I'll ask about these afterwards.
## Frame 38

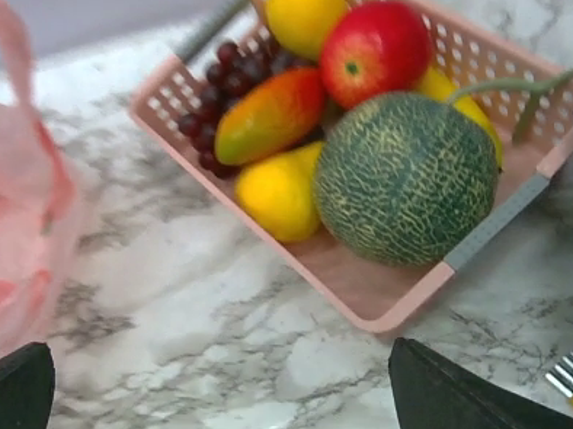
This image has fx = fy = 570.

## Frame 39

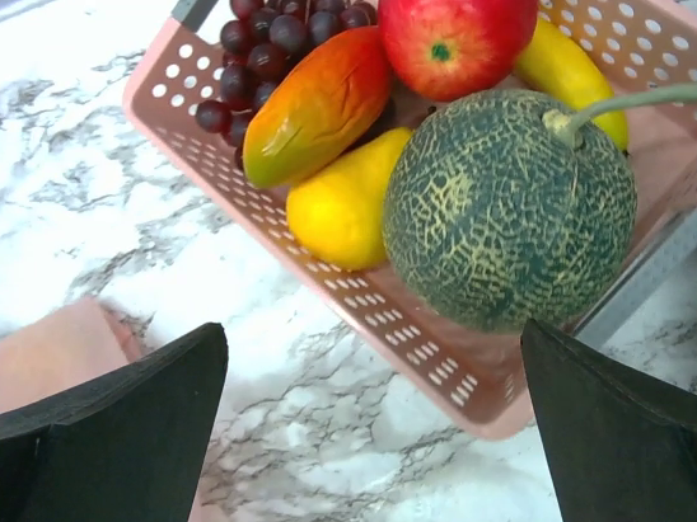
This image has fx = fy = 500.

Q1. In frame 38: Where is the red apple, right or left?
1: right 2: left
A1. 1: right

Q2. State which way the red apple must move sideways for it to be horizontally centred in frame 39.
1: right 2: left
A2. 2: left

